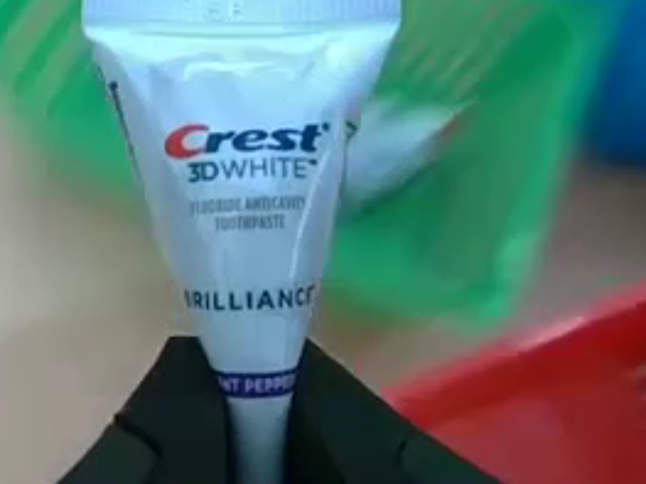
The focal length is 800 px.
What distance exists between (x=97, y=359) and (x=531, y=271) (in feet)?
0.464

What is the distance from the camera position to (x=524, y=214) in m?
0.210

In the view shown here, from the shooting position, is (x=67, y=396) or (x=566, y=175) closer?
(x=67, y=396)

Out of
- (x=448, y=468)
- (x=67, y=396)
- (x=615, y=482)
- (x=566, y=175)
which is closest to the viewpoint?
(x=448, y=468)

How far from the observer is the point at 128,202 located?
0.243m

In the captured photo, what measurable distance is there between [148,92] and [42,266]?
16.7cm

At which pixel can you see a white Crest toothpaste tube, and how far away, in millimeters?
(237, 158), 79 millimeters

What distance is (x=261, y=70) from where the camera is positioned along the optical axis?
81mm

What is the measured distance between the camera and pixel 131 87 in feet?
0.261

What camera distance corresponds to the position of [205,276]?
7.9cm

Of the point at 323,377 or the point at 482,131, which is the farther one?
the point at 482,131

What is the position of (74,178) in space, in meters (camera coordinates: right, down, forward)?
(-0.078, -0.020, 0.242)

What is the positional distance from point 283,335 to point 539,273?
205 millimetres

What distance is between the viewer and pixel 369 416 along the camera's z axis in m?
0.080

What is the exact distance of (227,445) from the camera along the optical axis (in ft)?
0.239

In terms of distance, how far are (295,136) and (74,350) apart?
0.548ft

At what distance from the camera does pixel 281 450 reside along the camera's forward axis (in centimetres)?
8.6

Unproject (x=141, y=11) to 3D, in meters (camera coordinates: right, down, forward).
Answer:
(-0.019, -0.024, 0.081)
